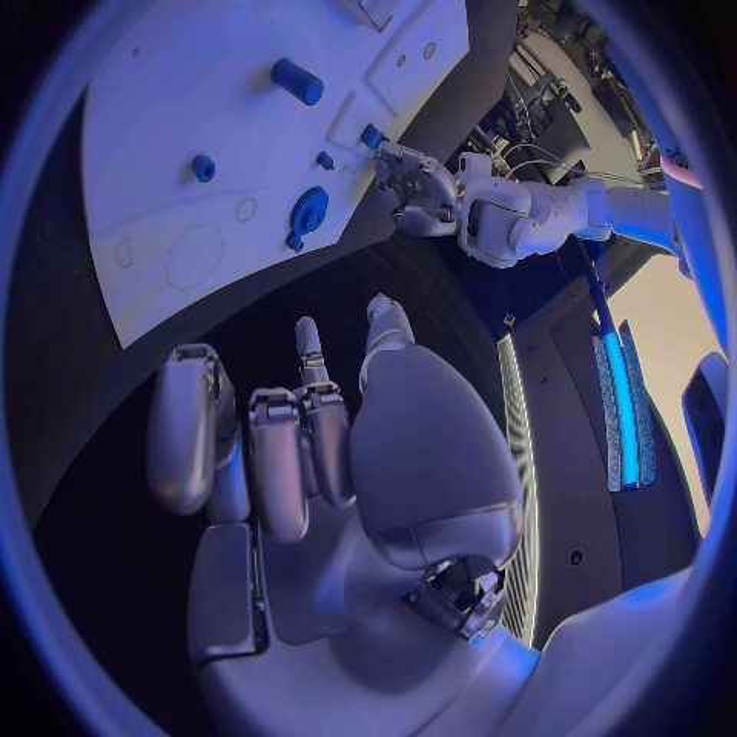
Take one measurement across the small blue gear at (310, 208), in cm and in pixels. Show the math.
Real span ≈ 7.8 cm
Endpoints: (291, 248), (321, 187)
Span in pixels = √((321 − 291)² + (248 − 187)²) = 68 px
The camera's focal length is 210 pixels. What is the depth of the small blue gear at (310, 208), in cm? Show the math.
Distance from the camera = focal length × real span / span in pixels = 210 × 7.8 / 68 = 24.1 cm
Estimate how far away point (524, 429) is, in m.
1.379
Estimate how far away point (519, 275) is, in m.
1.964
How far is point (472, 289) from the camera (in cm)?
221.7
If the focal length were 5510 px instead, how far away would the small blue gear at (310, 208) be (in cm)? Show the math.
Distance from the camera = focal length × real span / span in pixels = 5510 × 7.8 / 68 = 632.0 cm
